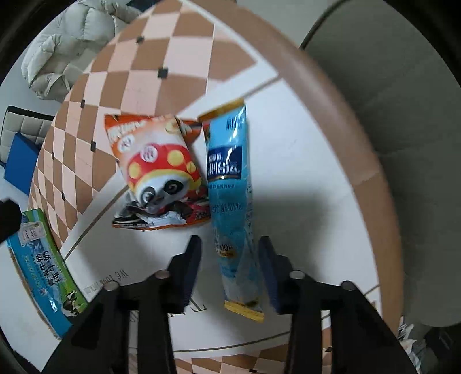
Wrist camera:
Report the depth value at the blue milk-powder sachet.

0.110 m

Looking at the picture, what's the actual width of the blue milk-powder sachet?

0.028 m

